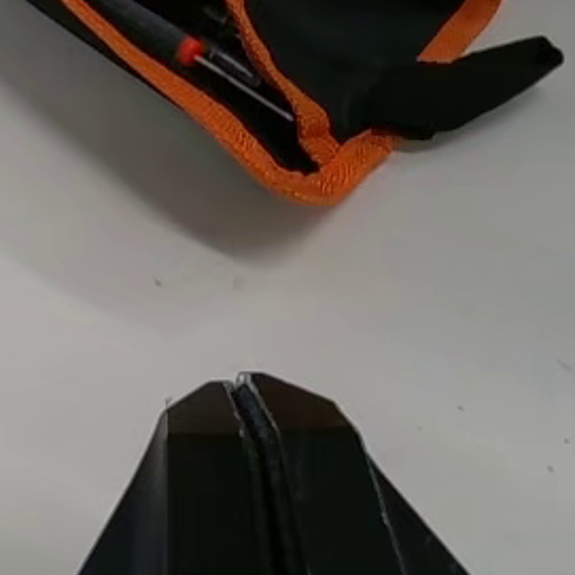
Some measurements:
true width of the black strap: 17 millimeters.
the black strap observed depth: 214 millimeters.
